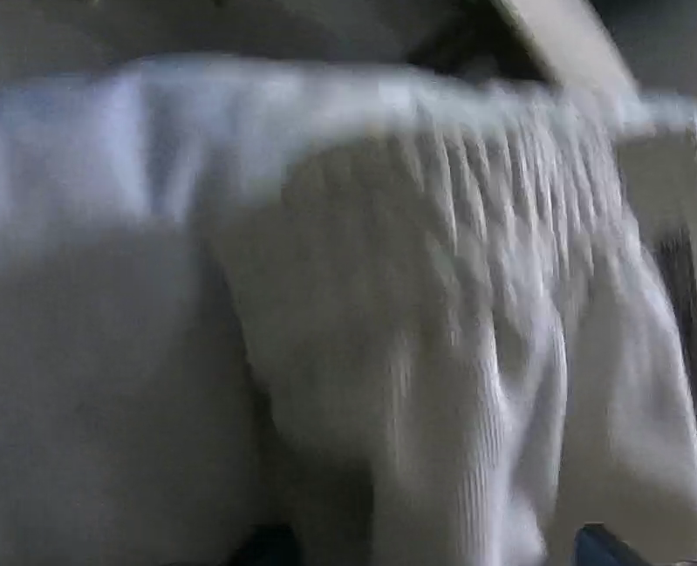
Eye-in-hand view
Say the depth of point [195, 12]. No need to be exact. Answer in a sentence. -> I'd say 135 cm.
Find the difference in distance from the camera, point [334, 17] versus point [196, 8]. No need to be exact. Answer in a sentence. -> That's about 27 cm.
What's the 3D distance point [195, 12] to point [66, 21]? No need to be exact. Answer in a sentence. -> It's about 32 cm.
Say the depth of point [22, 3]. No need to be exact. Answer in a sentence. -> Its depth is about 106 cm.
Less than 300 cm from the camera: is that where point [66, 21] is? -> Yes
